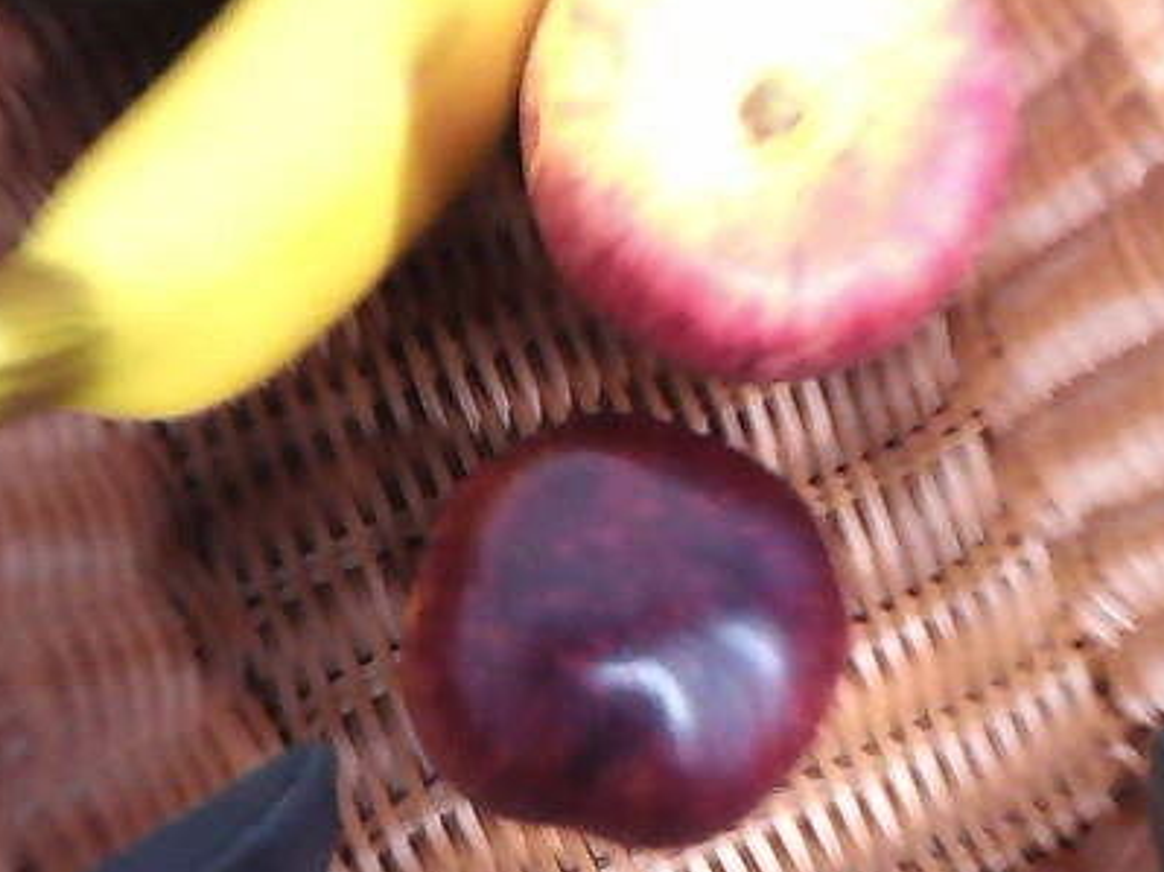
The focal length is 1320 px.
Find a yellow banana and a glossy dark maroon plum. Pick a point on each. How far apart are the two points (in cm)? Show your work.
Yellow banana: at (301, 88), depth ≈ 18.1 cm
Glossy dark maroon plum: at (625, 628), depth ≈ 16.0 cm
Gap in the image plane ≈ 8.4 cm
Depth gap = 18.1 − 16.0 = 2.1 cm
Distance = √(gap in the image plane² + depth gap²) = √(8.4² + 2.1²) = 8.7 cm
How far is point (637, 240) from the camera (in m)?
0.17
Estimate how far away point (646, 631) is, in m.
0.16
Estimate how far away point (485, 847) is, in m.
0.21
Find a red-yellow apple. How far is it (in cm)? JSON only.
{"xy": [762, 109], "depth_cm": 17.0}
